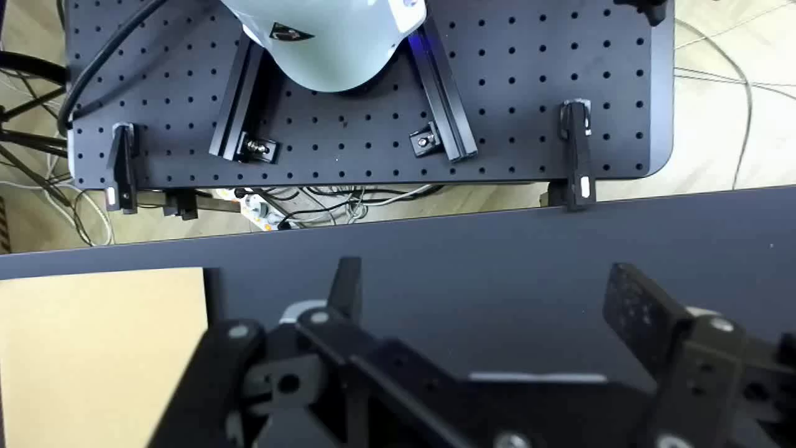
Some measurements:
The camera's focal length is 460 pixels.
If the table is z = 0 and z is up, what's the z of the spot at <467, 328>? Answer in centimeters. 0.0cm
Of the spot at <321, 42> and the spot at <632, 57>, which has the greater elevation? The spot at <321, 42>
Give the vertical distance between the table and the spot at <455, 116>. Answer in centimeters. 2.0cm
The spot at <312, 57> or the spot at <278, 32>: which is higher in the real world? The spot at <278, 32>
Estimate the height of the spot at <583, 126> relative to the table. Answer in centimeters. 2.1cm
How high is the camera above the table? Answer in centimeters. 48.7cm
